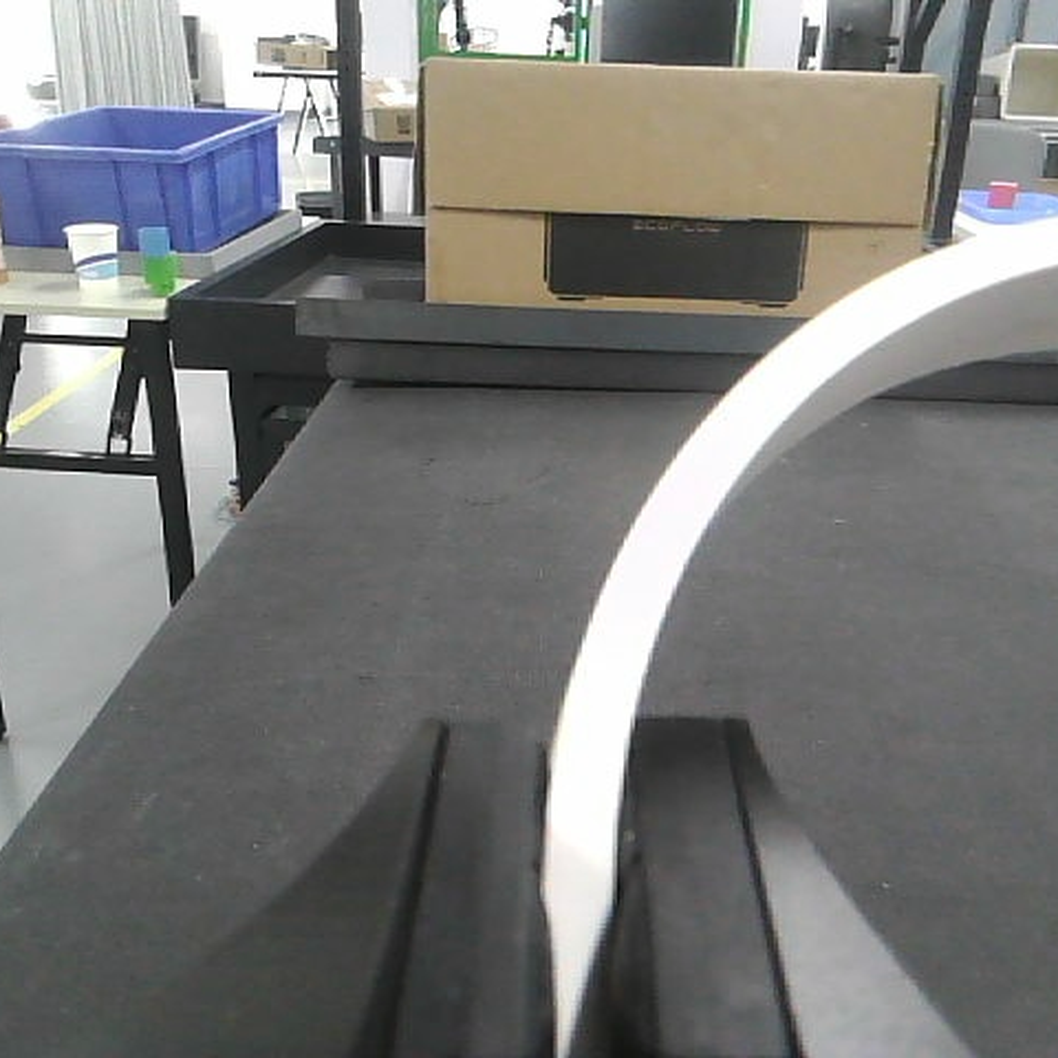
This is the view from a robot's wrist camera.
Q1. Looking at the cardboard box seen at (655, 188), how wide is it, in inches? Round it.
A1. Approximately 8 in.

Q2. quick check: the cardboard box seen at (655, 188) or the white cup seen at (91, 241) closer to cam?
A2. The cardboard box.

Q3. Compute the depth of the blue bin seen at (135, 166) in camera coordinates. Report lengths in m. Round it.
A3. Approximately 1.56 m.

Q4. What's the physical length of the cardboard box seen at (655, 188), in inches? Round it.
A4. Approximately 18 in.

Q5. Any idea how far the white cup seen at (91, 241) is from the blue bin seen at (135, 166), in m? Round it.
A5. Approximately 0.12 m.

